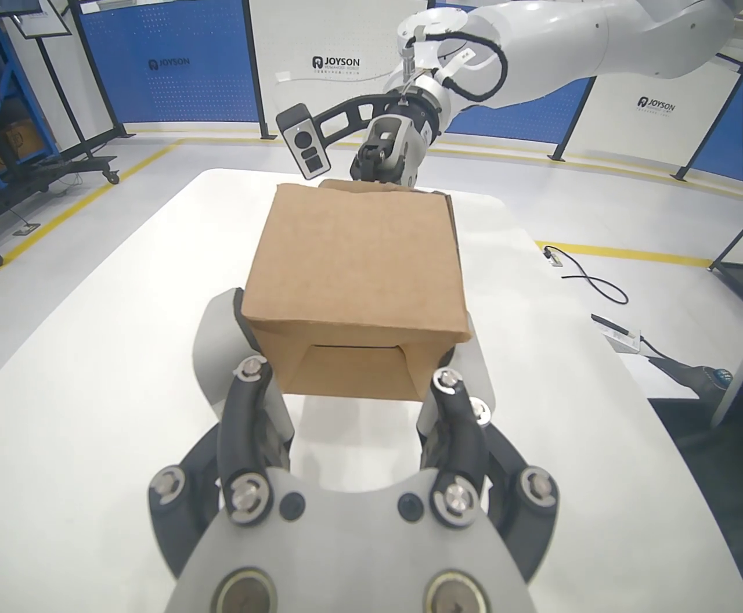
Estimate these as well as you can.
the carton seen at x=355, y=255 z distance from camera (centimeters)	10.9
grip width for the carton seen at x=355, y=255 (centimeters)	7.8
